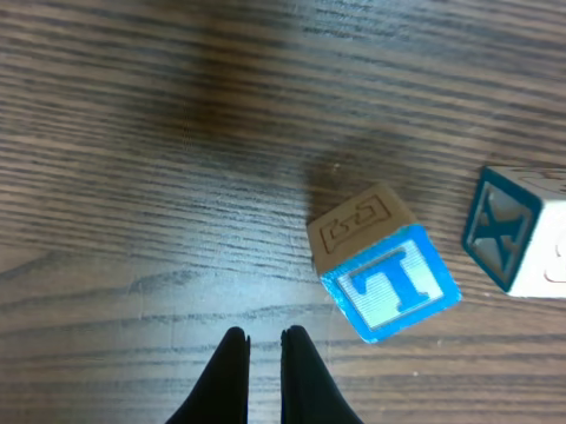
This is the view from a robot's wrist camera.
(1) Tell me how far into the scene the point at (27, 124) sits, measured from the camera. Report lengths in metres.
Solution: 0.11
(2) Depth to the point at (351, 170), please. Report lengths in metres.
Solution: 0.12
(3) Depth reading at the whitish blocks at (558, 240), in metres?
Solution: 0.10
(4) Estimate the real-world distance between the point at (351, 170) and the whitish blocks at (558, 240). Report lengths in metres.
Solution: 0.06
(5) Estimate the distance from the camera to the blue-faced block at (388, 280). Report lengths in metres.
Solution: 0.10
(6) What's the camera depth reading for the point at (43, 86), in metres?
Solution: 0.11
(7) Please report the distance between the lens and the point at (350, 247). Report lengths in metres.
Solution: 0.11
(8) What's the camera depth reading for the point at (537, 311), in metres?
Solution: 0.15
